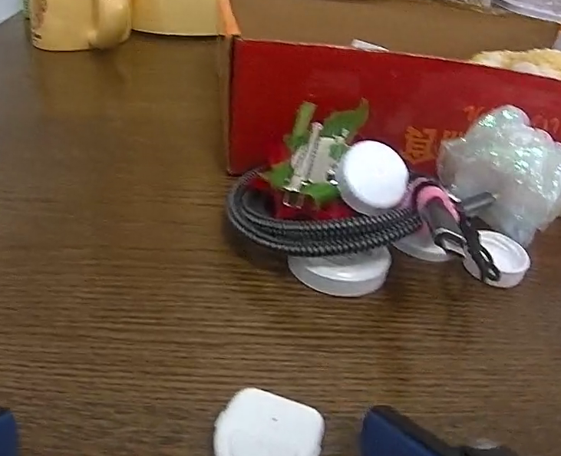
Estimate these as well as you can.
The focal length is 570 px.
Query: What distance is the spot at column 508, row 15 from the camera at?
a: 13in
b: 19in
c: 26in
d: 37in
Result: b: 19in
Query: What distance is the spot at column 415, row 325 from the camera at?
a: 8in
b: 3in
c: 5in
d: 14in
Result: a: 8in
Query: What distance is the spot at column 173, row 255 from the camera at?
a: 9in
b: 4in
Result: a: 9in
Query: What distance is the spot at column 44, row 384 from the camera at?
a: 3in
b: 7in
Result: b: 7in
